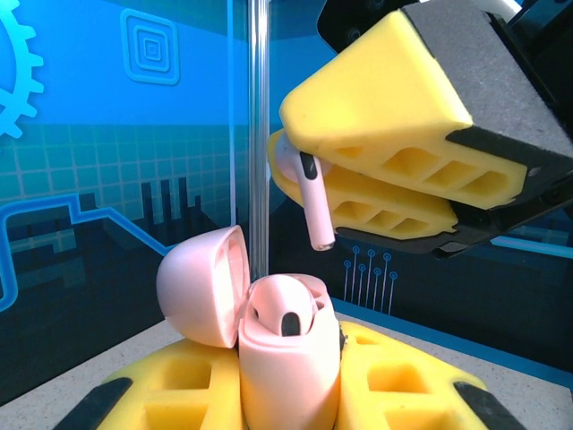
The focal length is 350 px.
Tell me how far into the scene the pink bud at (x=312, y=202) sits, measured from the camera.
The camera is 81 millimetres from the pink bud at (x=312, y=202).
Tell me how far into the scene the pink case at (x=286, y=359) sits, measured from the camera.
The camera is 67 millimetres from the pink case at (x=286, y=359).
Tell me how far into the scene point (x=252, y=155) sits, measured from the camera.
The camera is 880 millimetres from point (x=252, y=155).
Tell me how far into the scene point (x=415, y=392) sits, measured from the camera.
The camera is 71 millimetres from point (x=415, y=392).
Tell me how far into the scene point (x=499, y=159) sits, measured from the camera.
The camera is 78 millimetres from point (x=499, y=159).
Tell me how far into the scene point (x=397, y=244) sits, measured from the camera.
The camera is 119 millimetres from point (x=397, y=244).
